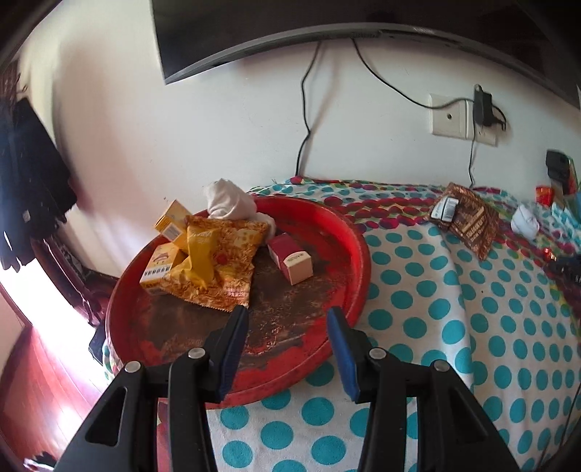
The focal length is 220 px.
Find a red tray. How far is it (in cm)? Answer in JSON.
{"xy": [150, 330], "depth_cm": 22.4}
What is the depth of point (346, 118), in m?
0.38
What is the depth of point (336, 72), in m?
0.32
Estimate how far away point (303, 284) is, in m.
0.25
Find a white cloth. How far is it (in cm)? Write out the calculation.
Location: (228, 202)
Edges: (203, 192), (275, 222)
Apparent size = √((275 − 203)² + (222 − 192)²) = 78 px
True size ≈ 10.6 cm
Distance = focal length × true size / apparent size = 220 × 10.6 / 78 = 29.9 cm
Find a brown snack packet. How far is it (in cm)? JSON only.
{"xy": [475, 220], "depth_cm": 22.8}
